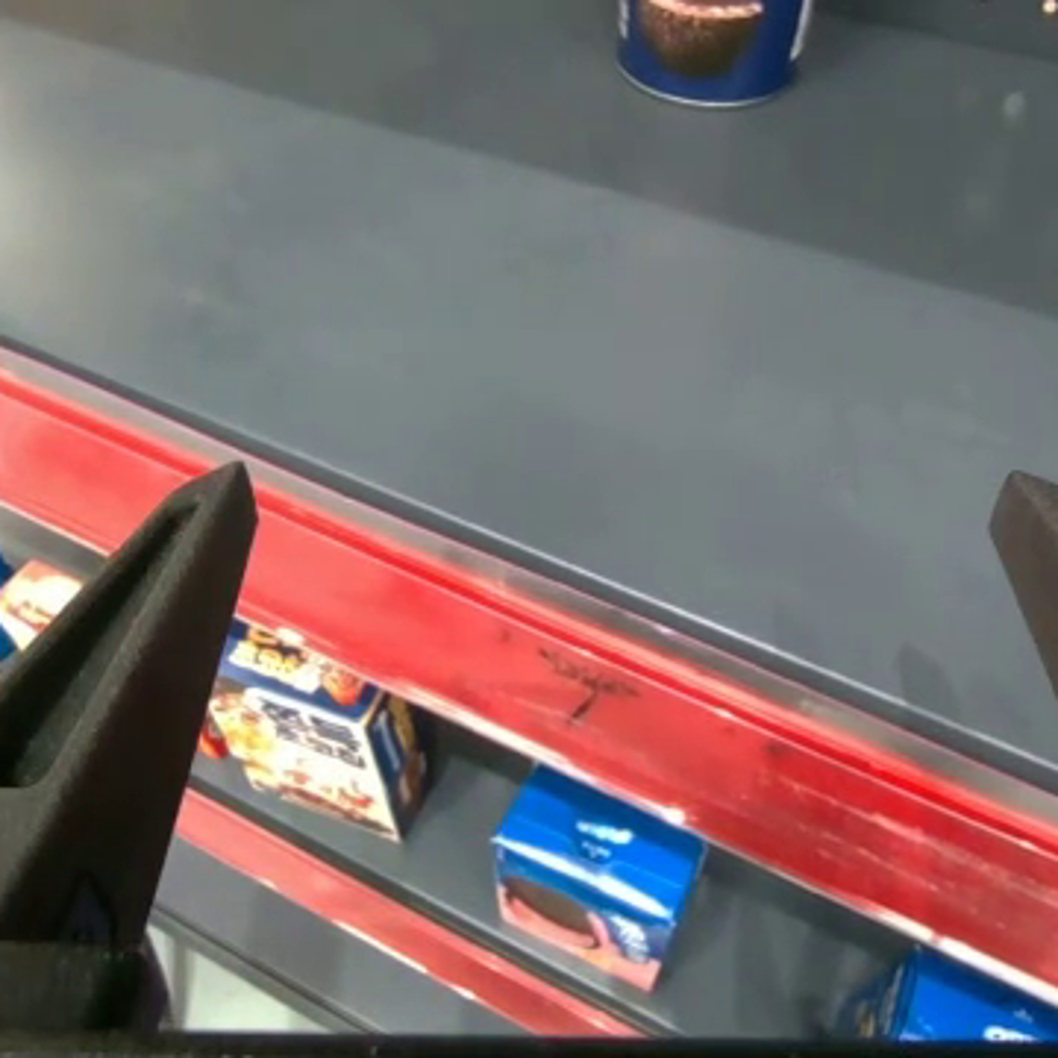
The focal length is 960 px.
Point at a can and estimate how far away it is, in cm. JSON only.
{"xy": [706, 48], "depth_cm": 34.3}
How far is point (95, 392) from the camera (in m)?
0.269
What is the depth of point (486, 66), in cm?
36.3
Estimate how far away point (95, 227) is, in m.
0.300
